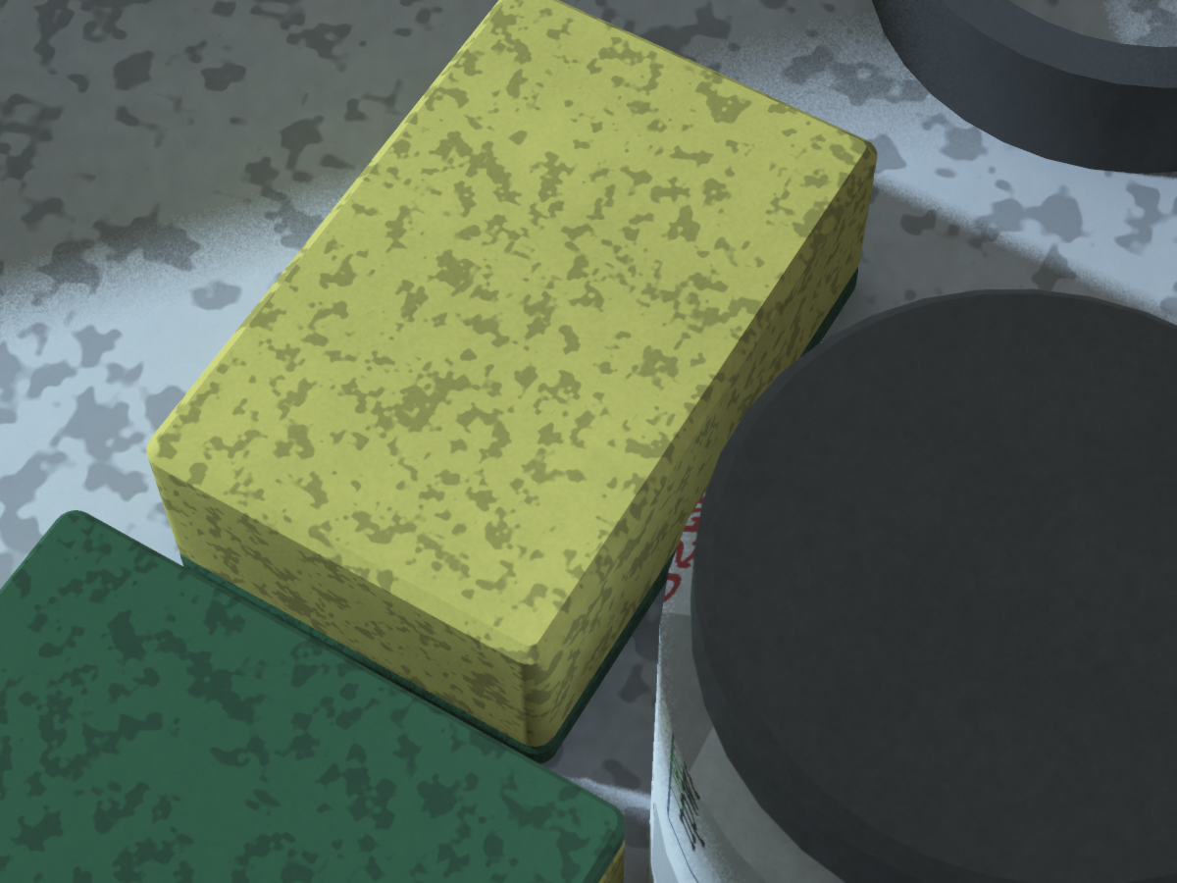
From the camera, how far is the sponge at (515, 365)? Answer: 355 millimeters
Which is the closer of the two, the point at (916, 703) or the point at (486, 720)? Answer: The point at (916, 703)
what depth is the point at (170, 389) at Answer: 400 millimeters
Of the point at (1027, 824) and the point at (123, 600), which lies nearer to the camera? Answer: The point at (1027, 824)
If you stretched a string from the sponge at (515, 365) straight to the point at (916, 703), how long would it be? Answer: 124 millimeters
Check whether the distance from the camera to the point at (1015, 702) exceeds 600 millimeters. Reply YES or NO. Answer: NO
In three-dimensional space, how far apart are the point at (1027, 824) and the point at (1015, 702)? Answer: 13 millimeters
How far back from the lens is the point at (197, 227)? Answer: 417 millimeters
